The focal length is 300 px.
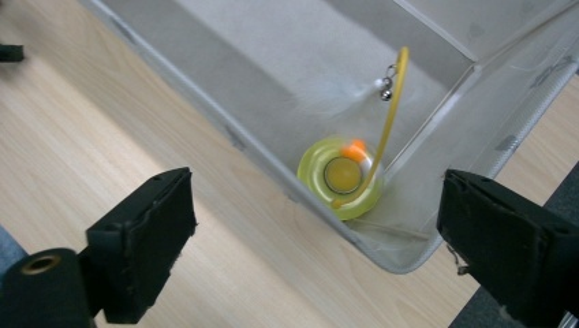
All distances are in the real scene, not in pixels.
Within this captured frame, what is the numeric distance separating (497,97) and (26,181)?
1.690 feet

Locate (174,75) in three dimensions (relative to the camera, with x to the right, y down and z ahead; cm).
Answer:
(-6.6, -5.2, 17.2)

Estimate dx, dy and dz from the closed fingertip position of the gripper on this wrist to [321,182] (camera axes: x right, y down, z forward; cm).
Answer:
(2.5, 1.0, 19.2)

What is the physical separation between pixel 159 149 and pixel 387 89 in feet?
0.953

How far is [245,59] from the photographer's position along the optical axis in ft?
1.227

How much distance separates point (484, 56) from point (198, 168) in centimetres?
36.4

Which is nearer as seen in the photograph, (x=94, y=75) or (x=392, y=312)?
(x=392, y=312)

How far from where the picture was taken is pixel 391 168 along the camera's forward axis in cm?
34.7

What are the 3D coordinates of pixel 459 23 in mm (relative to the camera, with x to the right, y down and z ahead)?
(199, -163, 341)

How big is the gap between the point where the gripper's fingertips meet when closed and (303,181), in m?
0.196

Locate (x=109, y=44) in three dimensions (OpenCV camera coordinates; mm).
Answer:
(-236, -159, 388)

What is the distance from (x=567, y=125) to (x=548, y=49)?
0.208 meters

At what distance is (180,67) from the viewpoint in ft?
1.234

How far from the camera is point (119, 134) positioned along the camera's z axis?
0.372 metres

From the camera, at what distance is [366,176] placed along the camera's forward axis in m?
0.299

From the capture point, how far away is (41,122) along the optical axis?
0.378 m

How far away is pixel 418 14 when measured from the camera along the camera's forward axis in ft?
1.207

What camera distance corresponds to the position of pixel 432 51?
1.192ft

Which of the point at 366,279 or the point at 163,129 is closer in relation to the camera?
the point at 366,279

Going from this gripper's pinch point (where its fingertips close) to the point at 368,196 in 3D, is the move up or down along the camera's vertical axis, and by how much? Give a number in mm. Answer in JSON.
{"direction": "down", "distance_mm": 23}

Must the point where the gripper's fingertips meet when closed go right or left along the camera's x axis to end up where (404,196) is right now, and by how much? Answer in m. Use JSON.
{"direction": "right", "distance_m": 0.093}

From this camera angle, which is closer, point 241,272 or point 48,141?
point 241,272

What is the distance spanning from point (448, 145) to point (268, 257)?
8.73 inches

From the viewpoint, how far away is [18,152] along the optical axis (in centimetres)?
37.4

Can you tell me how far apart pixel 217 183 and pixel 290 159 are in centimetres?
9.2
